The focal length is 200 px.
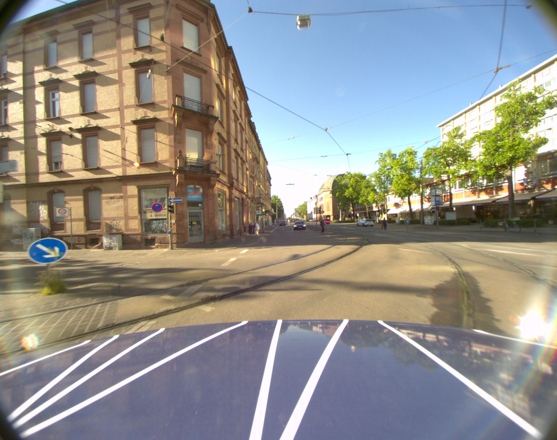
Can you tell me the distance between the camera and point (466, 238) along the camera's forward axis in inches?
872

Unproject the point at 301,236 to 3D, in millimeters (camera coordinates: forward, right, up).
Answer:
(30280, 3401, -2151)

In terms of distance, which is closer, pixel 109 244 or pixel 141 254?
pixel 141 254

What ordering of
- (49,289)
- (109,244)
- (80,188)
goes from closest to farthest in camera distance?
(49,289)
(109,244)
(80,188)

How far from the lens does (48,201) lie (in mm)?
14375

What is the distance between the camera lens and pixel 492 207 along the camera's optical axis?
2575cm

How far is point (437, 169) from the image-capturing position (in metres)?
30.5

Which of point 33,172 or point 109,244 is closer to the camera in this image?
point 109,244

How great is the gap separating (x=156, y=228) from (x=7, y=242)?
1317 cm

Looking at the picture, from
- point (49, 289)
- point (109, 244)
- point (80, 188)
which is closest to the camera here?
point (49, 289)

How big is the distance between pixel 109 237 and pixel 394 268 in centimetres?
1756

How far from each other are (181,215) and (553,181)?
1447 inches

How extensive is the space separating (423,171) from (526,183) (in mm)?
10642

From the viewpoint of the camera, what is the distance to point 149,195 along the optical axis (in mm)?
13415

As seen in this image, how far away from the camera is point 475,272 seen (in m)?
8.04

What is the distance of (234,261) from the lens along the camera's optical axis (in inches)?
335

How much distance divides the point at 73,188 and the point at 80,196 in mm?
783

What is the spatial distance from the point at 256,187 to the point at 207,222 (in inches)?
728

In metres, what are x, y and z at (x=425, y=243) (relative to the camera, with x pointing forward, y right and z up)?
(18.39, 13.70, -1.96)

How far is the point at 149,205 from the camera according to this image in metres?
13.1

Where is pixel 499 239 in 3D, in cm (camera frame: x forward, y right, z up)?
(1773, 1994, -155)

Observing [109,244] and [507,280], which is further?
[109,244]

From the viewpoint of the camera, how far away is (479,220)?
3043cm
